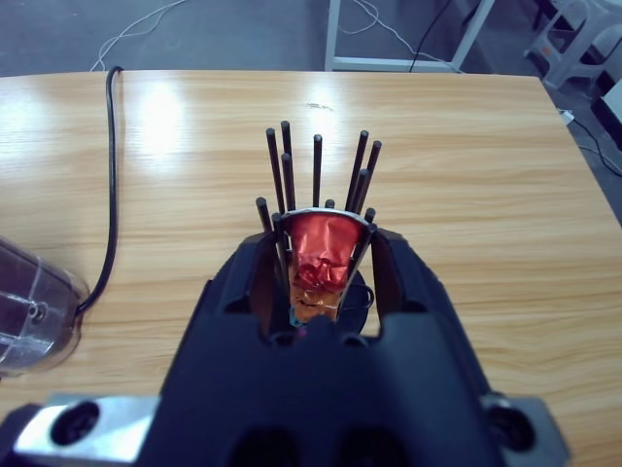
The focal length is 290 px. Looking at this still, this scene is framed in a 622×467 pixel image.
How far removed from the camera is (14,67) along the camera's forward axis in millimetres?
1482

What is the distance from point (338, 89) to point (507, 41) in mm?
2169

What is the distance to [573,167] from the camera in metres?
0.391

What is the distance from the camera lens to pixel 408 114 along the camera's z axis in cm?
41.3

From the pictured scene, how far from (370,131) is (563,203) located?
0.263 meters

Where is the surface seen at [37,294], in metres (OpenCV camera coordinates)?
(-0.216, 0.036, 0.216)

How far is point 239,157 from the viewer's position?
36.3cm

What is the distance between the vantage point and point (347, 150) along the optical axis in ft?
1.241

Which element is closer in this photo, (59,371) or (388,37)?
(59,371)

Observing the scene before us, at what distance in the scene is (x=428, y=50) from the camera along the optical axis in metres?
1.713

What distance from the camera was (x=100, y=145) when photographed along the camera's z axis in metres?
0.356

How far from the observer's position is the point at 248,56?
5.284ft

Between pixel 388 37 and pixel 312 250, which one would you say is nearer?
pixel 312 250

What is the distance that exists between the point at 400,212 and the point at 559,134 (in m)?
0.292

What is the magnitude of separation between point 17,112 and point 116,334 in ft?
1.178

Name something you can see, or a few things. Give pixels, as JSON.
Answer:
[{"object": "black rod rack", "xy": [317, 170]}]

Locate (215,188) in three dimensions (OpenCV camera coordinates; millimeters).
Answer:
(-123, -70, 341)

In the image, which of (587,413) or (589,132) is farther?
(589,132)
